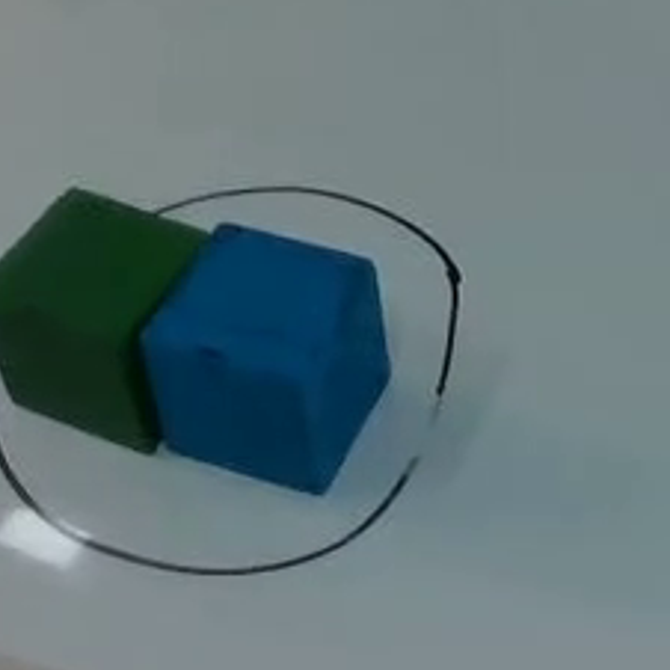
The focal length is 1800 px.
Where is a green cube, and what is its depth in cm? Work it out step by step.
Pixel: (69, 297)
Edges: (49, 417), (119, 206)
Size in pixels = √((119 − 49)² + (417 − 206)²) = 222 px
Actual size ≈ 6.3 cm
Depth = focal length × actual size / size in pixels = 1800 × 6.3 / 222 = 51.1 cm
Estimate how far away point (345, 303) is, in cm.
48.2
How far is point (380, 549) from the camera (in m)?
0.485
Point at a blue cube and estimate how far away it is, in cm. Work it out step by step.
Pixel: (268, 351)
Edges: (232, 468), (298, 240)
Size in pixels = √((298 − 232)² + (468 − 240)²) = 237 px
Actual size ≈ 6.6 cm
Depth = focal length × actual size / size in pixels = 1800 × 6.6 / 237 = 50.1 cm
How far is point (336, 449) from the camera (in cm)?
49.7
